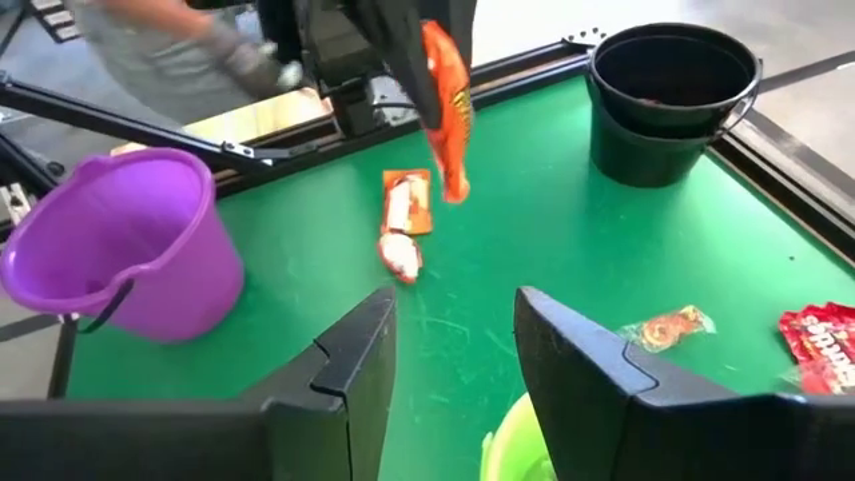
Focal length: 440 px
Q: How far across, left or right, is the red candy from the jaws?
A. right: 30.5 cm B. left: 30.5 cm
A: A
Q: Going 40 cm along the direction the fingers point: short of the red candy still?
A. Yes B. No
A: B
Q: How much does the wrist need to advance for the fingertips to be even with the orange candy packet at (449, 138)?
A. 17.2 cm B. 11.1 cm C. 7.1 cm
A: B
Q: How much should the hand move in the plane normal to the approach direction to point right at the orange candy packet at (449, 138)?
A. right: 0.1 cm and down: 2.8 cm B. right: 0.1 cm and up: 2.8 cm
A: B
